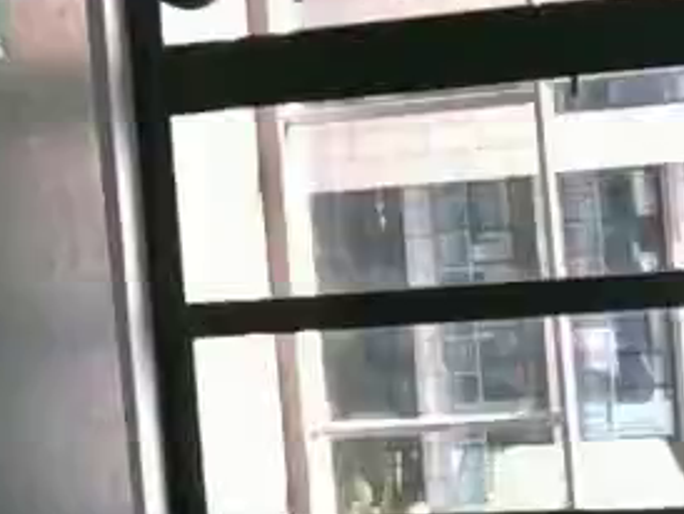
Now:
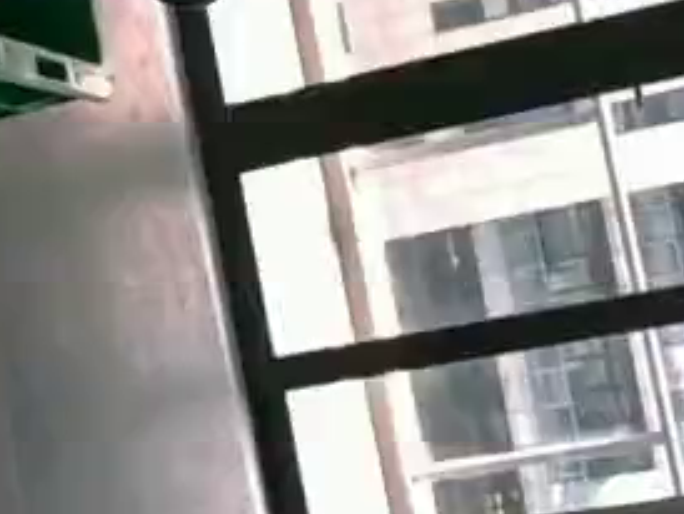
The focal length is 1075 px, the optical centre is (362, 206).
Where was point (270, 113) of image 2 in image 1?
[209, 59]
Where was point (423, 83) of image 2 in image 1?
[368, 46]
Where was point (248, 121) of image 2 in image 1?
[185, 64]
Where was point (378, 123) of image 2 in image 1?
[317, 82]
